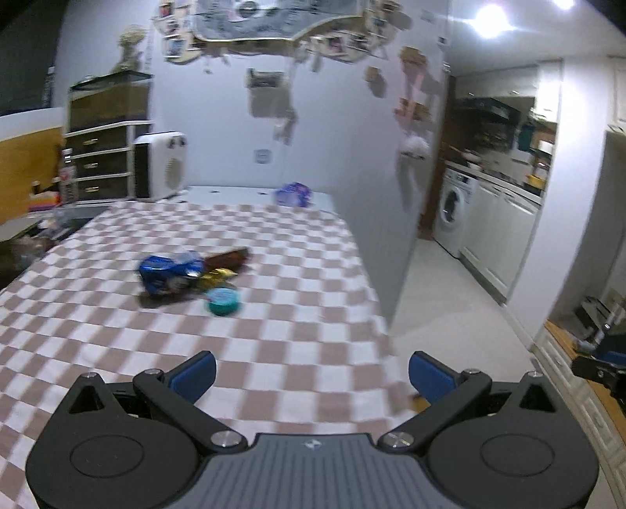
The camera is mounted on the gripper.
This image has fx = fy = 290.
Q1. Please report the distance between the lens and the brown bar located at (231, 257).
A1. 18.6 inches.

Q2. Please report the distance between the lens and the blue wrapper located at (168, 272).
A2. 15.3 inches.

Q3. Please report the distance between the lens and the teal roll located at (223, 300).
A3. 15.6 inches.

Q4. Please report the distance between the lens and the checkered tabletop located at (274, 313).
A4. 16.2 inches.

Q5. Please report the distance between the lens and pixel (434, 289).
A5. 81.5 inches.

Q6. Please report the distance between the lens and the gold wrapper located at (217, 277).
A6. 17.2 inches.

